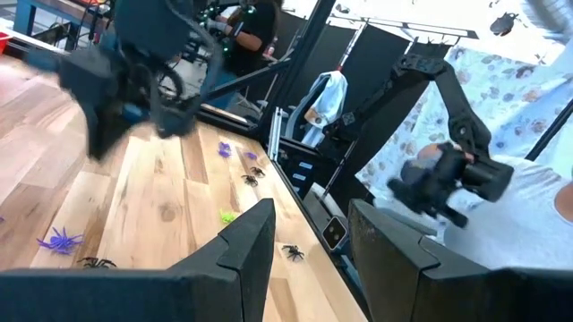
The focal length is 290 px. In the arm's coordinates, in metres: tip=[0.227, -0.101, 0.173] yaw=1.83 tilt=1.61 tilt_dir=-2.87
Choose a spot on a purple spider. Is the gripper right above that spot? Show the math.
Purple spider: pixel (63, 244)
Going straight down, the gripper lands: below the image
Offset right in the image ≈ -0.154 m
Offset up in the image ≈ 0.134 m
Image right, in the arm's axes = (cos(yaw), sin(yaw)) = (cos(1.83), sin(1.83)) = (-0.256, 0.967)
Image up, in the arm's axes = (-sin(yaw), cos(yaw)) = (-0.967, -0.256)
Move = offset right · image right + offset up · image up = -0.154 · (-0.256, 0.967) + 0.134 · (-0.967, -0.256) = (-0.090, -0.183) m
Target = tip + move = (0.227, -0.101) + (-0.090, -0.183) = (0.137, -0.284) m
Distance to move = √((-0.090)² + (-0.183)²) = 0.204 m
Lined up (within 0.02 m)? 0.204 ≥ 0.02, so no
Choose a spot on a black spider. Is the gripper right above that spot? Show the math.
Black spider: pixel (295, 253)
Going straight down, the gripper lands: below the image
Offset right in the image ≈ 0.092 m
Offset up in the image ≈ 0.274 m
Image right, in the arm's axes = (cos(yaw), sin(yaw)) = (cos(1.83), sin(1.83)) = (-0.256, 0.967)
Image up, in the arm's axes = (-sin(yaw), cos(yaw)) = (-0.967, -0.256)
Move = offset right · image right + offset up · image up = 0.092 · (-0.256, 0.967) + 0.274 · (-0.967, -0.256) = (-0.289, 0.019) m
Target = tip + move = (0.227, -0.101) + (-0.289, 0.019) = (-0.062, -0.082) m
Distance to move = √((-0.289)² + 0.019²) = 0.290 m
Lined up (within 0.02 m)? 0.290 ≥ 0.02, so no
